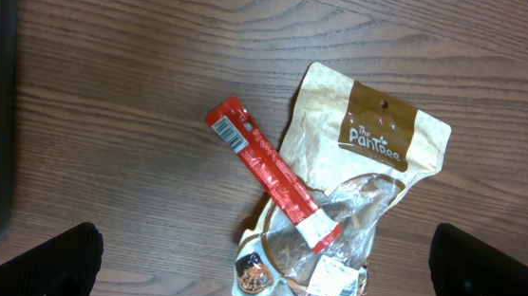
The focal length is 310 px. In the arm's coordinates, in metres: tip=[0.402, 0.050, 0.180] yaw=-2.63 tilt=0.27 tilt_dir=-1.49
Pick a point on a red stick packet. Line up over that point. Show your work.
Red stick packet: pixel (229, 120)
Going straight down, the gripper lands at: (237, 128)
Offset right in the picture ~ -0.008 m
Offset up in the picture ~ 0.007 m
Picture right, in the arm's axes = (cos(yaw), sin(yaw)) = (cos(-2.63), sin(-2.63)) = (-0.872, -0.490)
Picture up, in the arm's axes = (-sin(yaw), cos(yaw)) = (0.490, -0.872)
Move = offset right * picture right + offset up * picture up = -0.008 * (-0.872, -0.490) + 0.007 * (0.490, -0.872) = (0.010, -0.002) m
New position = tip + move = (0.402, 0.050) + (0.010, -0.002) = (0.412, 0.048) m
Distance to move = sqrt(0.010**2 + (-0.002)**2) = 0.010 m
Already lined up (within 0.02 m)? 0.010 < 0.02, so yes
